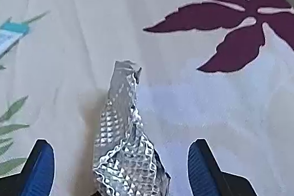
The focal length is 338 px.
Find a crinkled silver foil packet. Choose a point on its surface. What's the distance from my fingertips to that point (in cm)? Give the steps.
Where the fingertips would meet: at (124, 157), depth ≈ 12.9 cm
Crinkled silver foil packet: at (129, 160), depth ≈ 12.9 cm
Forward = object depth − fingertip depth = 12.9 − 12.9 = 0.0 cm
Right of the fingertips ≈ 0.2 cm
Down from the fingertips ≈ 0.1 cm
Total distance = √(forward² + right² + down²) = √(0.0² + 0.2² + 0.1²) = 0.2 cm
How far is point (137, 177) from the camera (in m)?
0.12
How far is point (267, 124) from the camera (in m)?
0.15
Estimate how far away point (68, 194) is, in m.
0.14
